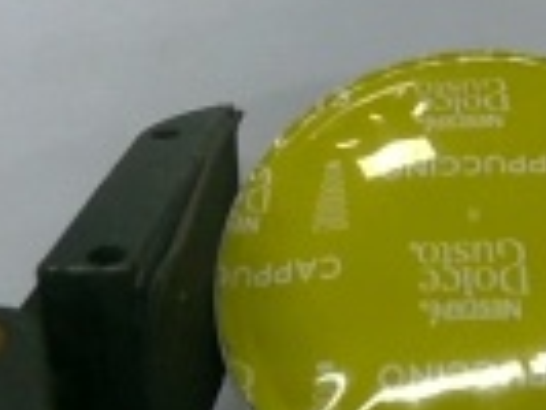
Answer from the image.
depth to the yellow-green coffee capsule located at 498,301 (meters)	0.08
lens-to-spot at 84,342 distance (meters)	0.07
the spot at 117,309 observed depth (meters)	0.07
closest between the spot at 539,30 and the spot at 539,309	spot at 539,309
